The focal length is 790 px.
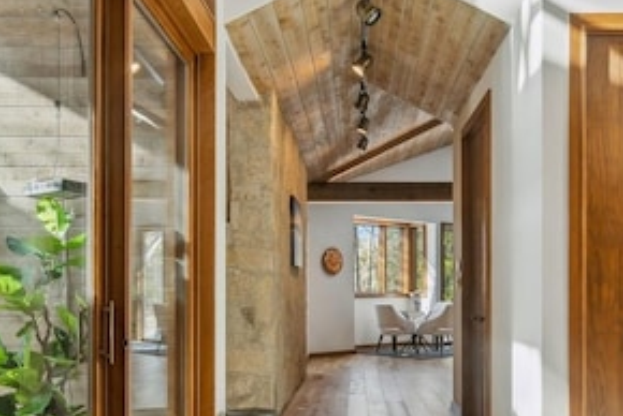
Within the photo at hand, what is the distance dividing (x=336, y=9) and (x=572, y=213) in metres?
2.26

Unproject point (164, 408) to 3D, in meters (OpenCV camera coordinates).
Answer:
(-0.63, 0.86, 3.38)

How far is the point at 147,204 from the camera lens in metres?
3.12

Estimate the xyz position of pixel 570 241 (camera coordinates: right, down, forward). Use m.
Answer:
(1.15, 0.15, 3.46)

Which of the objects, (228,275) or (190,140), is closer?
(190,140)

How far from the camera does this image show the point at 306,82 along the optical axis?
20.8ft

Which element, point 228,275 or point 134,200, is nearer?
point 134,200

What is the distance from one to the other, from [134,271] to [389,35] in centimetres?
322

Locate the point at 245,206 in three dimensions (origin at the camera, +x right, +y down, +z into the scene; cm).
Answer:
(-47, 0, 586)

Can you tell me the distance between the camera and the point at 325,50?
19.1 feet

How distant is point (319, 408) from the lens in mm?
6763

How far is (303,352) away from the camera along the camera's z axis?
363 inches

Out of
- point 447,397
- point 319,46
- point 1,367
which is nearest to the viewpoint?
point 1,367

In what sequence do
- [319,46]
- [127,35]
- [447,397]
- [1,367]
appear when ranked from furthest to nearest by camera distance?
[447,397], [319,46], [127,35], [1,367]

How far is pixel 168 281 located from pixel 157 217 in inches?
13.5

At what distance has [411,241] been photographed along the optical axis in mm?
13818

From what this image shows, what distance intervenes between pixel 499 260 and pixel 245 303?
2.01 metres

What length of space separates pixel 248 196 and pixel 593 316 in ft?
9.93

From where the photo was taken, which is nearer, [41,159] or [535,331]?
[41,159]

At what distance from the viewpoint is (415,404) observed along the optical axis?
22.8 feet

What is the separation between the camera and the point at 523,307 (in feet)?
12.4

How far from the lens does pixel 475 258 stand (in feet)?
19.0

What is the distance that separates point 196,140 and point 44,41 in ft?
5.50
